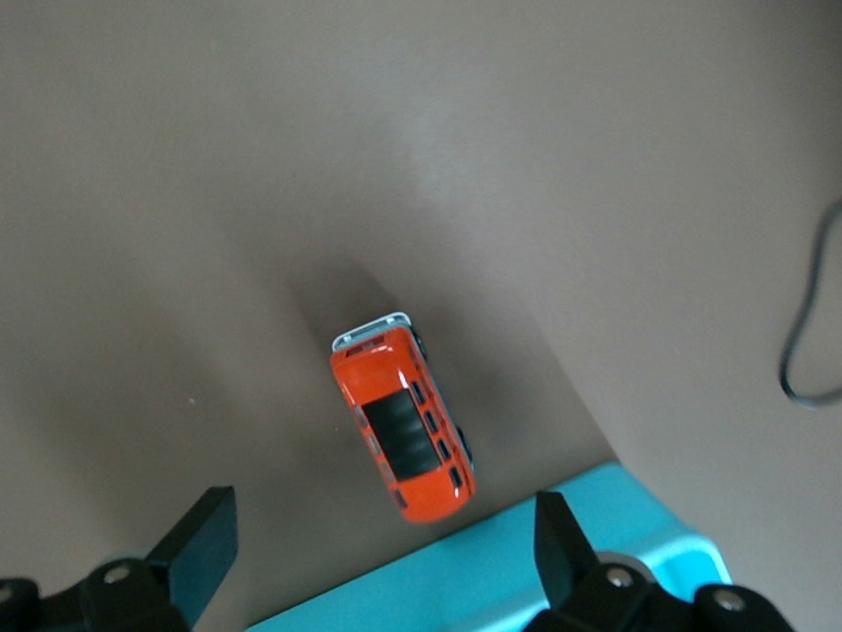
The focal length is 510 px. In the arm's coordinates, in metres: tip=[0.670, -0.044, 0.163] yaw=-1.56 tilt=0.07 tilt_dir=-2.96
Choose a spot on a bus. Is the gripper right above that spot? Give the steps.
Bus: pixel (401, 420)
Spot straight below the gripper: (399, 391)
Error right in the image ≈ 0.001 m
Error up in the image ≈ -0.016 m
Image right, in the arm's axes = (cos(yaw), sin(yaw)) = (cos(-1.56), sin(-1.56)) = (0.011, -1.000)
Image up, in the arm's axes = (-sin(yaw), cos(yaw)) = (1.000, 0.011)
Move = error right * image right + error up * image up = 0.001 * (0.011, -1.000) + (-0.016) * (1.000, 0.011) = (-0.016, -0.001) m
Goal = tip + move = (0.670, -0.044) + (-0.016, -0.001) = (0.654, -0.045) m
Distance to move = sqrt((-0.016)^2 + (-0.001)^2) = 0.016 m
Lined up (within 0.02 m)? 0.016 < 0.02, so yes
